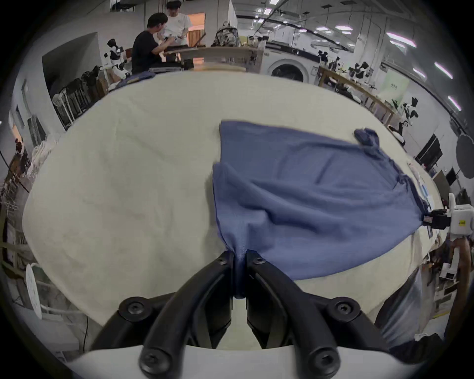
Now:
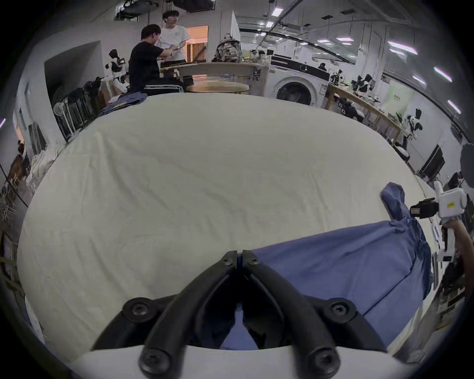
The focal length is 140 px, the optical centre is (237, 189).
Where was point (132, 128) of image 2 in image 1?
[152, 91]
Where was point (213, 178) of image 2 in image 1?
[221, 108]
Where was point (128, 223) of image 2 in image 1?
[161, 128]
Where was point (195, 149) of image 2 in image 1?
[206, 97]
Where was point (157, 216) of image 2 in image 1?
[184, 123]
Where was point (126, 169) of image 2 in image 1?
[155, 108]
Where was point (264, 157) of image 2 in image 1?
[255, 101]
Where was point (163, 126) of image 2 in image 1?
[179, 88]
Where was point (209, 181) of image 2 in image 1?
[218, 109]
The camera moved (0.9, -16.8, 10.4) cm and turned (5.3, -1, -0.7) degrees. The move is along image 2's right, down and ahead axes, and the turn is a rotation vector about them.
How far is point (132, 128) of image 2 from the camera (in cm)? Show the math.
Same point in image 1: (152, 91)
Lens distortion: too large to triangulate
Depth by eye ≈ 35.3 cm
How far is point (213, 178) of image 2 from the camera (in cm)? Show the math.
Same point in image 1: (221, 108)
Lens distortion: too large to triangulate
Depth by eye ≈ 25.1 cm
